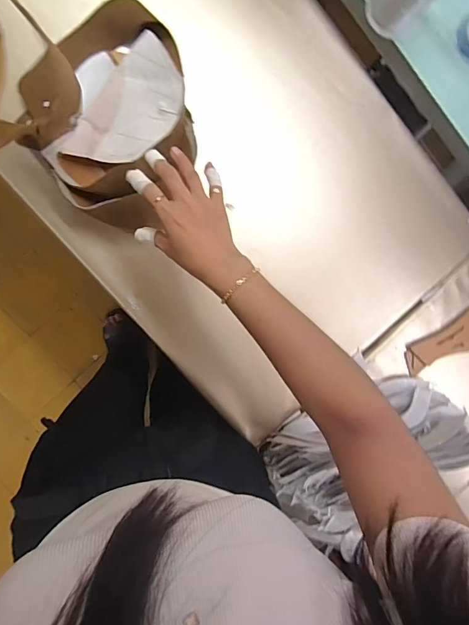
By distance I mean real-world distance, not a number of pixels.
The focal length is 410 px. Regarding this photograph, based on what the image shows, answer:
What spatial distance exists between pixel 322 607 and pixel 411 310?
55.4 centimetres

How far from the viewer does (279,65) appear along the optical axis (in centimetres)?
62.4

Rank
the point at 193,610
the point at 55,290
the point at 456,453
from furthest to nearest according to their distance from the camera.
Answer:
the point at 55,290 > the point at 456,453 > the point at 193,610

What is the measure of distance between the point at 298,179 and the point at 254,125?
109 millimetres

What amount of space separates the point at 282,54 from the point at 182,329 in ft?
1.473

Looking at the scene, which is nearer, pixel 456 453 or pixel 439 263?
pixel 456 453

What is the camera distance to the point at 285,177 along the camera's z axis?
2.150 feet

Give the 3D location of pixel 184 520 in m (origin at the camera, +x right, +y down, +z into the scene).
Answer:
(-0.034, 0.138, 0.269)

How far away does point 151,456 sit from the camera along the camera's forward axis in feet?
1.546

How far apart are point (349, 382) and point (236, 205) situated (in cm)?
37.1

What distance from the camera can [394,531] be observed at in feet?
0.899

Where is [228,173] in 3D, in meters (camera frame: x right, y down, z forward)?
(-0.011, -0.221, 0.640)

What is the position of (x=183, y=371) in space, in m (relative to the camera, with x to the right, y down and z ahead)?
(-0.082, 0.092, 0.639)

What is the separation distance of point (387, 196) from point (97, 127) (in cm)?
45.4

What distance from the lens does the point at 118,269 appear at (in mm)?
602

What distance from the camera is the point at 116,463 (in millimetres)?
473

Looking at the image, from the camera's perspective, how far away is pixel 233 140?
25.04 inches

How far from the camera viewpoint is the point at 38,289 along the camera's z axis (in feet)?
4.193

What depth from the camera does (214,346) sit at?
638 mm

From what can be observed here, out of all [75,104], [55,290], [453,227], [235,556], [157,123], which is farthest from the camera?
[55,290]

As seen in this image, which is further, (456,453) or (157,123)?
(456,453)

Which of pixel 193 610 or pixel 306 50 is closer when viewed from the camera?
pixel 193 610

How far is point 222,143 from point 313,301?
0.950ft
